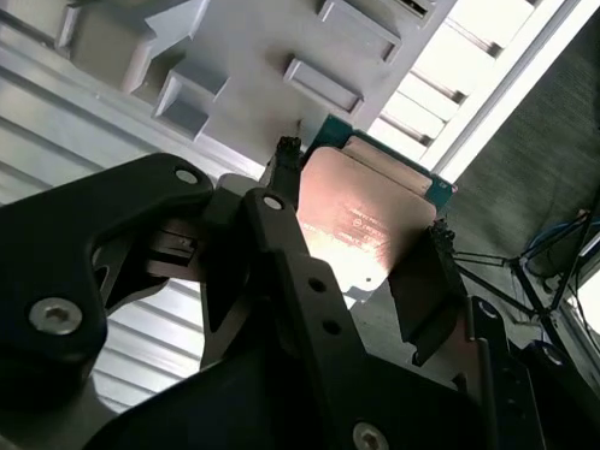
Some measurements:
Input: Looking at this photo, is pixel <158, 208> or pixel <30, 76> farther from where the picture was taken? Answer in JSON.
Output: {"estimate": "pixel <30, 76>"}
Input: How far away does pixel <18, 100> sit from the point where this was shot, in cm? Answer in JSON.
Output: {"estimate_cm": 37.7}
Input: Farther one, pixel <71, 248> or pixel <183, 111>? Answer in JSON.
Output: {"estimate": "pixel <183, 111>"}
